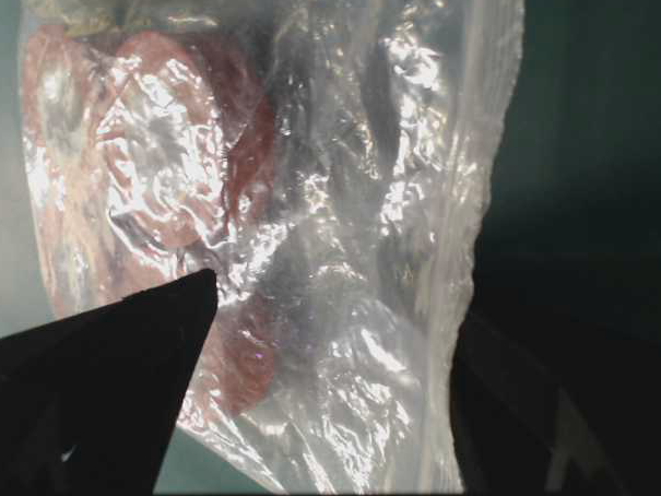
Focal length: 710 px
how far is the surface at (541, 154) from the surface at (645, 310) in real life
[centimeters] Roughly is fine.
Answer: 3 cm
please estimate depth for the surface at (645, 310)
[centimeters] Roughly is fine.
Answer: 12 cm
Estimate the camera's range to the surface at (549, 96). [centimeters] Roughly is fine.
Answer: 13 cm
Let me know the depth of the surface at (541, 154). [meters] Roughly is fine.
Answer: 0.13 m
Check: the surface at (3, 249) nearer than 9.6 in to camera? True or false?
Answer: false
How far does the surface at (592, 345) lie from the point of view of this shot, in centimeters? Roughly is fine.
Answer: 10 cm
